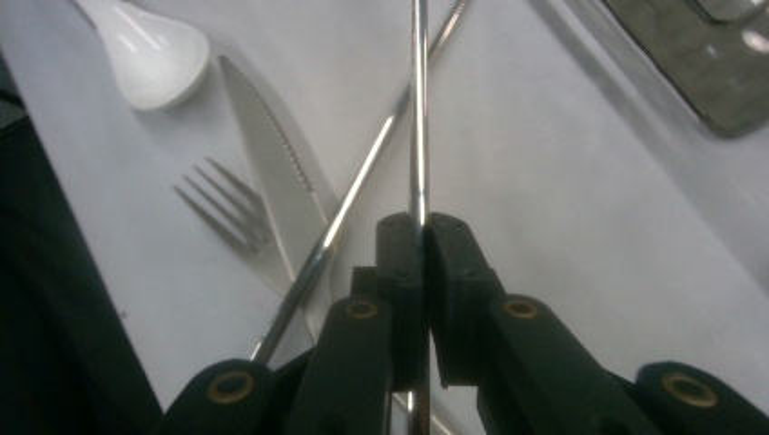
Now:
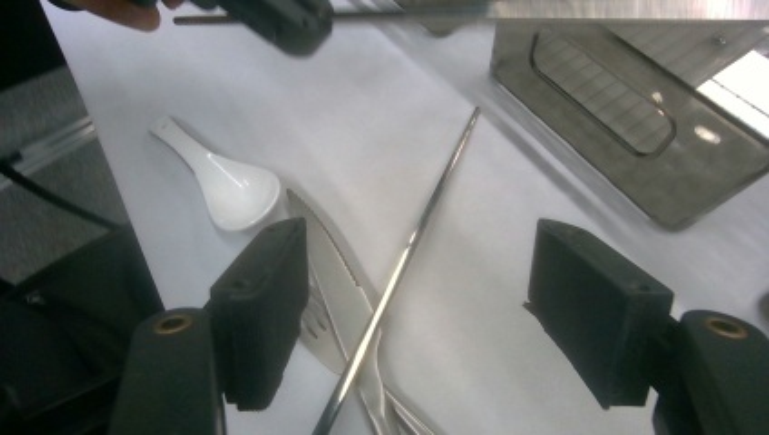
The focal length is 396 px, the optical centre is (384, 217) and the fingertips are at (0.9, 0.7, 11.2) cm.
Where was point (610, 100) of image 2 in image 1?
out of view
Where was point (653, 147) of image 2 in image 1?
[737, 14]
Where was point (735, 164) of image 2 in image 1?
out of view
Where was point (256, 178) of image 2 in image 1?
[177, 37]
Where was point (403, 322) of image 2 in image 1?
[365, 236]
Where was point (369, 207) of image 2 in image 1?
[331, 86]
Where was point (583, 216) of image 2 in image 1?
[612, 113]
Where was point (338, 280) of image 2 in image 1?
[285, 183]
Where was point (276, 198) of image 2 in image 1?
[203, 66]
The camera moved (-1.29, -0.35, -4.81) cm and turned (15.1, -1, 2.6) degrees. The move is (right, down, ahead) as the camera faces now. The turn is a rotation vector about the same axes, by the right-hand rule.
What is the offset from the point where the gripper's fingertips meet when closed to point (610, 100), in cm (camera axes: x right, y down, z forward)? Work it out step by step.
Same point in image 1: out of view, so can't triangulate
Estimated depth ≈ 18.8 cm
Right of the camera ≈ 10.9 cm
Down from the camera ≈ -5.6 cm
From the fingertips = (right, down, depth) - fingertips = (10.9, -5.6, 18.8) - (0.9, 0.7, 11.2) = (10.0, -6.3, 7.6) cm
Would the fingertips close on that exact spot? no
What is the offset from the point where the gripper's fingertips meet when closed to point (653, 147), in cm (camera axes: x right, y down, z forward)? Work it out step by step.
Same point in image 1: (737, 14)
Lens distortion: small
Without the rotation = (737, 14) rotated by (-15.1, 1, -2.6) degrees = (708, 116)
Shift in x = 708 - 653 = 55 px
Pixels from centre = 708 - 384 = 324 px
Depth = (focal length × move right - pixels from centre × move ahead) / shift = (396 × (-1.29) - 324 × (-4.81)) / 55 = (-510.84 - (-1558.44)) / 55 = 1047.6 / 55 = 19.0 cm
Right of the camera ≈ 13.1 cm
Down from the camera ≈ -3.4 cm
From the fingertips = (right, down, depth) - fingertips = (13.1, -3.4, 19.0) - (0.9, 0.7, 11.2) = (12.2, -4.1, 7.8) cm
Would the fingertips close on that exact spot? no
